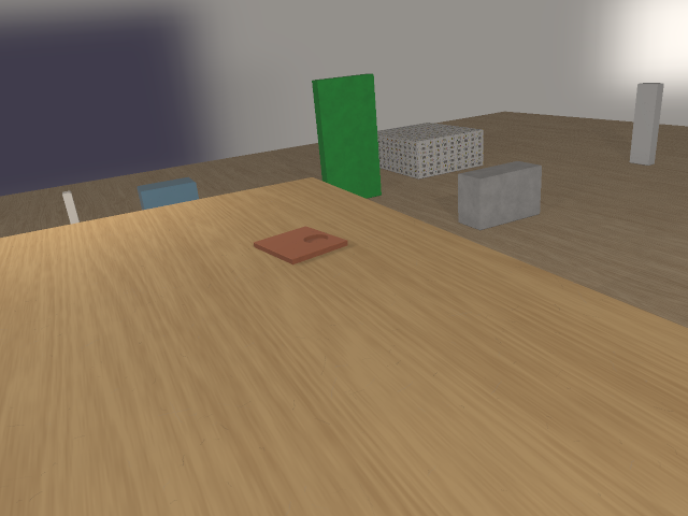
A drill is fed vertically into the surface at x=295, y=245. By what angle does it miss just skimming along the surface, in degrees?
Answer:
90
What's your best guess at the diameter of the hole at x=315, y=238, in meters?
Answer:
0.040
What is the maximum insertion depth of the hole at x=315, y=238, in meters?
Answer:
0.006
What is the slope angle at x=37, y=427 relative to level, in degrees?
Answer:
0
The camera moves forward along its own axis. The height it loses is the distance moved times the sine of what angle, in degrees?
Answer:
21
